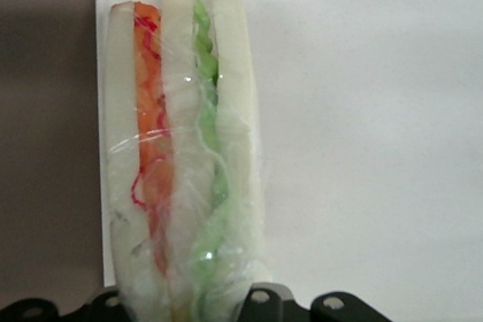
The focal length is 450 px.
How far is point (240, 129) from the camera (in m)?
0.135
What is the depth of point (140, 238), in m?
0.117
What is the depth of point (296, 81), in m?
0.220
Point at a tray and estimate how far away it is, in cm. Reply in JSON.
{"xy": [408, 60], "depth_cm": 22.7}
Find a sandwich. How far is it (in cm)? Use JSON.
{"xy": [184, 163], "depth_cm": 12.5}
